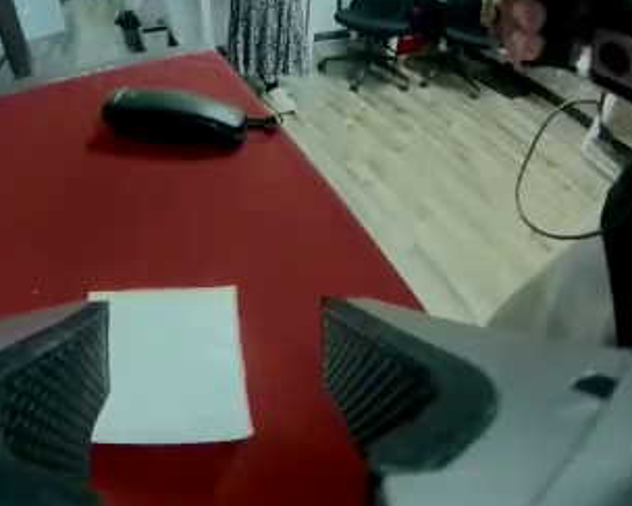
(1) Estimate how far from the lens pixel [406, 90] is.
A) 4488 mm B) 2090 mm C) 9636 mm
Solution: B) 2090 mm
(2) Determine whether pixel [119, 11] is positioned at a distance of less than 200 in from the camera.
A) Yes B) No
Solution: A) Yes
